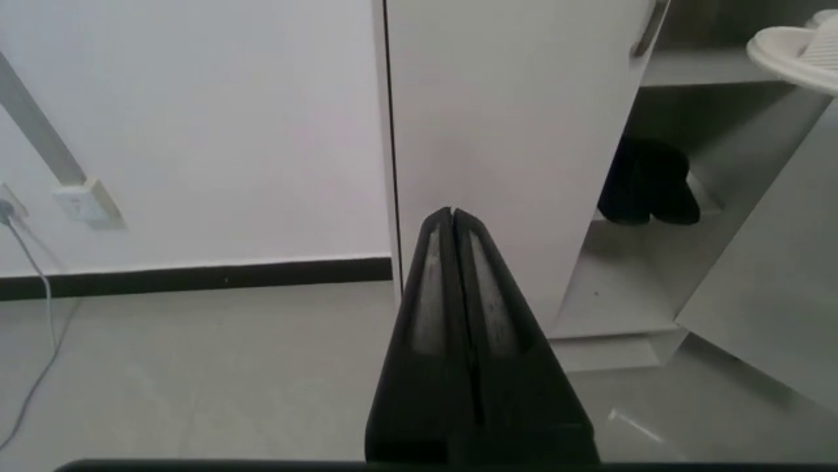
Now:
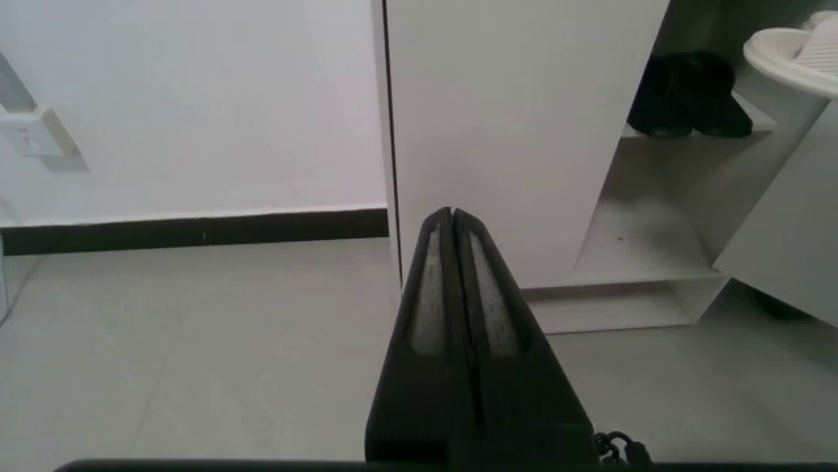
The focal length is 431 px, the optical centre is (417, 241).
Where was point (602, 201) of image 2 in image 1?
[582, 256]
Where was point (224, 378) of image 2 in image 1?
[250, 415]
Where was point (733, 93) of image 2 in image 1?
[688, 178]
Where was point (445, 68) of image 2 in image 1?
[441, 194]
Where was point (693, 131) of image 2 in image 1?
[651, 219]
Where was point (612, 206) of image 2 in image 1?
[591, 261]
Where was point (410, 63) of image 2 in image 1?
[413, 192]
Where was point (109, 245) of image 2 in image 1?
[141, 289]
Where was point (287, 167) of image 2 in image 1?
[302, 224]
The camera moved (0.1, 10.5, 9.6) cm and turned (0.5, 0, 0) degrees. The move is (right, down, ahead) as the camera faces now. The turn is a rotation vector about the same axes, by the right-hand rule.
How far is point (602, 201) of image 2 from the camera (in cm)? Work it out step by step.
In image 1: (582, 256)
Lens distortion: small
With the camera's turn undone = (582, 256) rotated by (-0.5, 0, 0) degrees = (582, 260)
Shift in y = 260 - 201 = 59 px
Pixels from centre = 260 - 241 = 19 px
Depth = (focal length * move down - pixels from centre * move ahead) / shift = (431 * 10.5 - 19 * 9.6) / 59 = (4525.5 - 182.4) / 59 = 4343.1 / 59 = 73.6 cm
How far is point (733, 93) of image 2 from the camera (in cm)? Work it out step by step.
In image 1: (688, 178)
Lens distortion: small
With the camera's turn undone = (688, 178) rotated by (-0.5, 0, 0) degrees = (688, 182)
Shift in y = 182 - 93 = 89 px
Pixels from centre = 182 - 241 = -59 px
Depth = (focal length * move down - pixels from centre * move ahead) / shift = (431 * 10.5 - (-59) * 9.6) / 89 = (4525.5 - (-566.4)) / 89 = 5091.9 / 89 = 57.2 cm
